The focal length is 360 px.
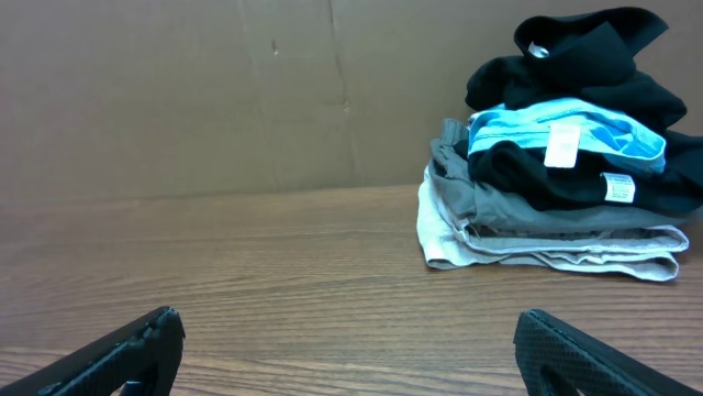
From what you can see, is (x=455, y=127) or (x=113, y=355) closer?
(x=113, y=355)

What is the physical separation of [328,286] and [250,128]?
0.36 meters

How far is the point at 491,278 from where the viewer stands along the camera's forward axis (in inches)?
15.04

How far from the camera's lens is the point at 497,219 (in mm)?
371

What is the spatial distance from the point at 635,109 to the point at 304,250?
0.41 metres

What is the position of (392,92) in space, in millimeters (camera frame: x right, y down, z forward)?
(73, -171, 590)

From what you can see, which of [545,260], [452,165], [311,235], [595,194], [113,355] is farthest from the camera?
[311,235]

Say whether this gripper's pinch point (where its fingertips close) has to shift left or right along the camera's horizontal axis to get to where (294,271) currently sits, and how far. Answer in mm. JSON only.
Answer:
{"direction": "left", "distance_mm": 66}

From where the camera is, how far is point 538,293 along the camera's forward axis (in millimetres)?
353

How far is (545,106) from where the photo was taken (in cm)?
39.4

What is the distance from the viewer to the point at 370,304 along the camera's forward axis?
14.58 inches

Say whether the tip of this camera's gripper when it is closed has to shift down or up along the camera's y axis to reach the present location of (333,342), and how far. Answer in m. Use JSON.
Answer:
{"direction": "down", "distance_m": 0.101}

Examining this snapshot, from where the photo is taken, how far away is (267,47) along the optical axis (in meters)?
0.58

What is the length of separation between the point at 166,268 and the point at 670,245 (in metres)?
0.59

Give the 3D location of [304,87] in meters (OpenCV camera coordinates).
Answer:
(-0.073, -0.183, 0.599)

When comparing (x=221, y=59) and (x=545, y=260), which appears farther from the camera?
(x=221, y=59)

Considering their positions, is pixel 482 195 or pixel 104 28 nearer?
pixel 482 195

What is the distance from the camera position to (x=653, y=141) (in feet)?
1.19

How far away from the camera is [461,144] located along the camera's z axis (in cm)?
51.2

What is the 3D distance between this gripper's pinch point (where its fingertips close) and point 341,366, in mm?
238

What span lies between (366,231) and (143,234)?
37.2cm

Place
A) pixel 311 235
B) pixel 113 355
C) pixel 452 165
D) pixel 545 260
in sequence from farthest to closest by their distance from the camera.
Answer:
1. pixel 311 235
2. pixel 452 165
3. pixel 545 260
4. pixel 113 355

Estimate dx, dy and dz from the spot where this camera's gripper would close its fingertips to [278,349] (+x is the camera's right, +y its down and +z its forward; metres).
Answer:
(-0.065, 0.107, 0.236)

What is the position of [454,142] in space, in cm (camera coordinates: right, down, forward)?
(15.7, -8.0, 52.7)

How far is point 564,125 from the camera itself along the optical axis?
0.35 metres

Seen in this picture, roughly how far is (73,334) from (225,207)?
0.989 ft

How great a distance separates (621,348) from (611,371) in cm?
29.8
